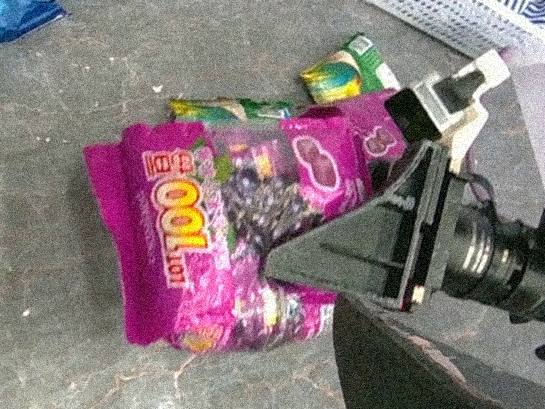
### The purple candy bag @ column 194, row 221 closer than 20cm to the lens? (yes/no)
no

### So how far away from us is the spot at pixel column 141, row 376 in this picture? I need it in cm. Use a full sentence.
In this image, the depth of the spot at pixel column 141, row 376 is roughly 41.2cm.

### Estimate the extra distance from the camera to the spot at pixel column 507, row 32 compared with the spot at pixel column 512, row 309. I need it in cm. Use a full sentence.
Depth-wise, the spot at pixel column 507, row 32 exceeds the spot at pixel column 512, row 309 by 36.5cm.

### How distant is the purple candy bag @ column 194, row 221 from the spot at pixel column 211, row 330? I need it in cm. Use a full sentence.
The spot at pixel column 211, row 330 and the purple candy bag @ column 194, row 221 sit about 6.2cm from each other.

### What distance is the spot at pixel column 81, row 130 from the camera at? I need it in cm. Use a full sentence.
The depth of the spot at pixel column 81, row 130 is 44.4cm.

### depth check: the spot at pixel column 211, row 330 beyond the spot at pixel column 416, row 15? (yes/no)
no

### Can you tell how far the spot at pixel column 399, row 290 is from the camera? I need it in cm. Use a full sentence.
The distance between the lens and the spot at pixel column 399, row 290 is 35.4cm.

